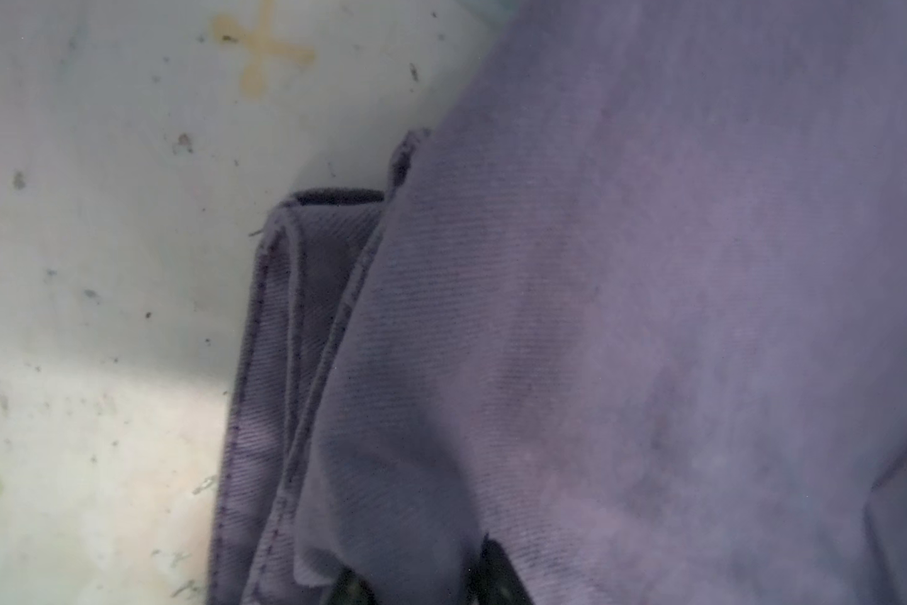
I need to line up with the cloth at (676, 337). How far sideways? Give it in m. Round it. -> 0.07 m right.
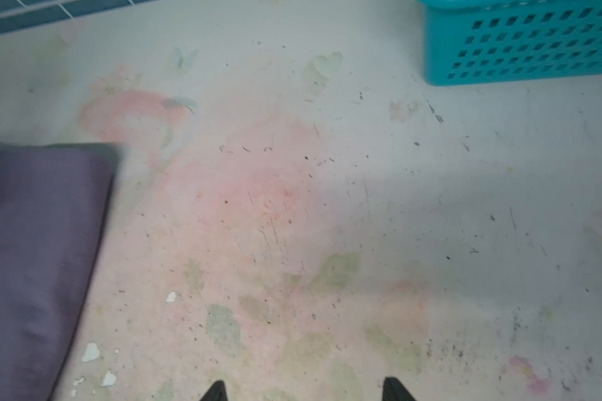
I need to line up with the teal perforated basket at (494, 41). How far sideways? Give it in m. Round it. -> 0.15 m right.
